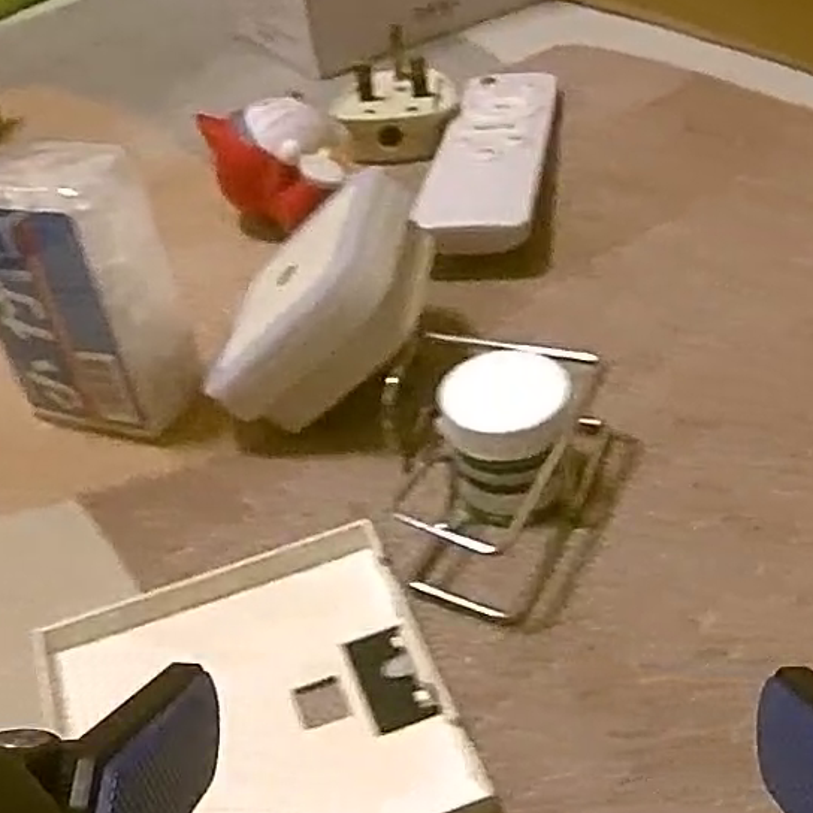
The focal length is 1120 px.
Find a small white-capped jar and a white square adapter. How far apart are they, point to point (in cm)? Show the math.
Small white-capped jar: pixel (504, 438), depth ≈ 25.8 cm
White square adapter: pixel (329, 319), depth ≈ 27.4 cm
Gap in the image plane ≈ 5.2 cm
Depth gap = 27.4 - 25.8 = 1.6 cm
Distance = √(gap in the image plane² + depth gap²) = √(5.2² + 1.6²) = 5.4 cm
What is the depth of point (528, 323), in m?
0.34
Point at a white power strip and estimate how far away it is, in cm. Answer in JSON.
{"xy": [486, 162], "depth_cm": 38.2}
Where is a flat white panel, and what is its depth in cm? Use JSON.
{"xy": [284, 700], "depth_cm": 24.3}
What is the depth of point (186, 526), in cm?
29.0
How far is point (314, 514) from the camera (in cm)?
28.8
